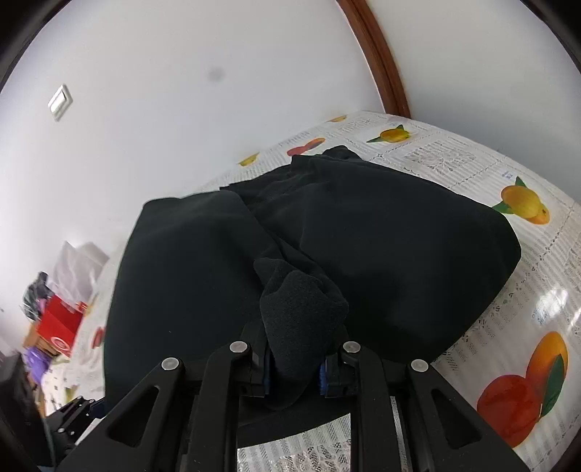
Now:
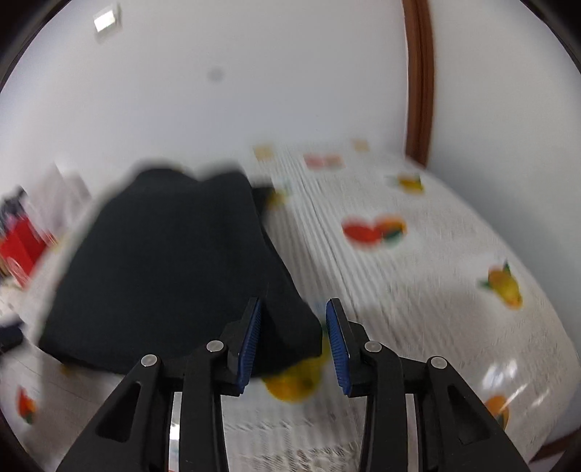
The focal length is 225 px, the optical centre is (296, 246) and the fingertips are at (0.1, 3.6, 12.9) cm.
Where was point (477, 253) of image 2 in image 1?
[482, 176]
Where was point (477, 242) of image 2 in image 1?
[479, 165]
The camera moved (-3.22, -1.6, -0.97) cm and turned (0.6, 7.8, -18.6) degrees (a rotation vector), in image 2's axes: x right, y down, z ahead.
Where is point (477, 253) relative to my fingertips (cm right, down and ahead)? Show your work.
In image 1: (482, 176)
Lens distortion: too large to triangulate
Estimated depth: about 20.4 cm
Right of the camera: about 21.8 cm
Down from the camera: about 0.8 cm
Offset = (right, down, depth) - fingertips = (21.8, 0.8, 20.4) - (0.1, 3.6, 12.9) = (21.7, -2.8, 7.5) cm
Between the fingers? no
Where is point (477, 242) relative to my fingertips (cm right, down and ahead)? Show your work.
In image 1: (479, 165)
Lens distortion: too large to triangulate
Estimated depth: about 21.9 cm
Right of the camera: about 23.3 cm
Down from the camera: about -0.5 cm
Offset = (right, down, depth) - fingertips = (23.3, -0.5, 21.9) - (0.1, 3.6, 12.9) = (23.2, -4.1, 9.0) cm
Between the fingers? no
